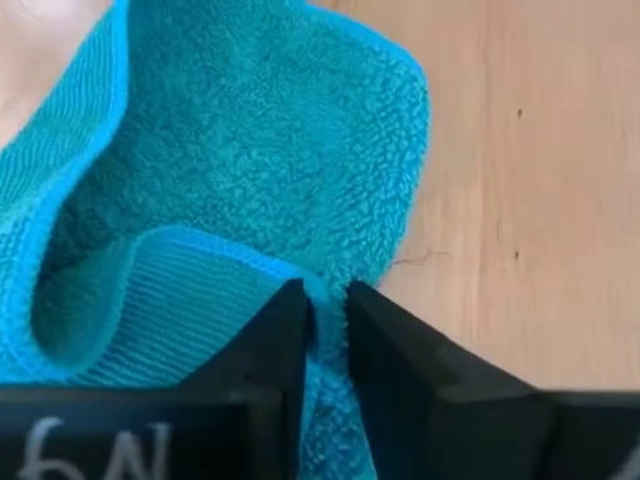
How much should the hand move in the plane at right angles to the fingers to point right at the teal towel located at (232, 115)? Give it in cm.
Move 2.6 centimetres to the left and 4.5 centimetres up.
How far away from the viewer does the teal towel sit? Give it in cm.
That's 13.6 centimetres.
